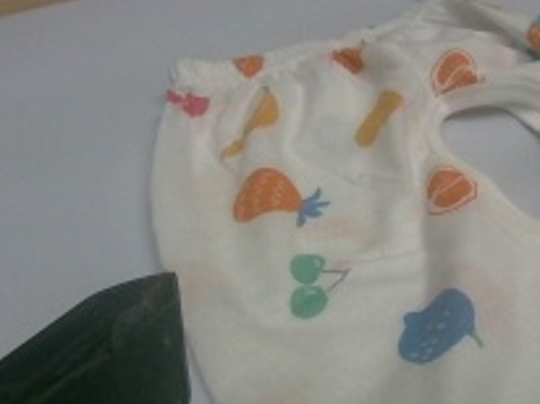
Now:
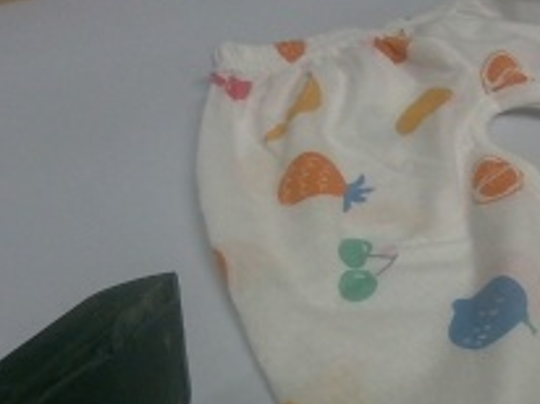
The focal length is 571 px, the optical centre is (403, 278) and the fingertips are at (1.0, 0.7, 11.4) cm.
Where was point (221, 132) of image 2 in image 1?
[177, 150]
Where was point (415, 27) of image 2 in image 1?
[376, 37]
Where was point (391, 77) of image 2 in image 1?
[350, 88]
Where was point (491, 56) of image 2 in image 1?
[442, 57]
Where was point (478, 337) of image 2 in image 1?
[425, 351]
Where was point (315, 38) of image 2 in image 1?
[274, 52]
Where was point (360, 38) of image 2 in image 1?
[318, 51]
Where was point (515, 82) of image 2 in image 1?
[464, 83]
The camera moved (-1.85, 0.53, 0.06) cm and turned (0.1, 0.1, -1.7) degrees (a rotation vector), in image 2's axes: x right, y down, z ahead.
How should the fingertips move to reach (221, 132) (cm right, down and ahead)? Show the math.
In image 1: (177, 150)
Lens distortion: small
Corrected for the turn = (177, 150) rotated by (-0.1, -0.1, 1.7) degrees = (180, 144)
Parallax in x = 180 − 221 = -41 px
Pixels from centre = 180 − 403 = -223 px
Depth = (focal length × move right − pixels from centre × move ahead) / parallax = (571 × (-1.85) − (-223) × 0.06) / (-41) = (-1056.35 − (-13.38)) / (-41) = -1042.97 / (-41) = 25.4 cm
Right of the camera = (x − centre x) × depth / focal length = (221 − 403) × 25.4 / 571 = -8.1 cm
Down from the camera = (y − centre y) × depth / focal length = (132 − 278) × 25.4 / 571 = -6.5 cm
Offset = (right, down, depth) − fingertips = (-8.1, -6.5, 25.4) − (1.0, 0.7, 11.4) = (-9.1, -7.2, 14.0) cm
Between the fingers? no
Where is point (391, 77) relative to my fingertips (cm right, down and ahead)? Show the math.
In image 1: (350, 88)
Lens distortion: small
Corrected for the turn = (350, 88) rotated by (-0.1, -0.1, 1.7) degrees = (355, 88)
Parallax in x = 355 − 391 = -36 px
Pixels from centre = 355 − 403 = -48 px
Depth = (focal length × move right − pixels from centre × move ahead) / parallax = (571 × (-1.85) − (-48) × 0.06) / (-36) = (-1056.35 − (-2.88)) / (-36) = -1053.47 / (-36) = 29.3 cm
Right of the camera = (x − centre x) × depth / focal length = (391 − 403) × 29.3 / 571 = -0.6 cm
Down from the camera = (y − centre y) × depth / focal length = (77 − 278) × 29.3 / 571 = -10.3 cm
Offset = (right, down, depth) − fingertips = (-0.6, -10.3, 29.3) − (1.0, 0.7, 11.4) = (-1.6, -11.0, 17.9) cm
Between the fingers? no
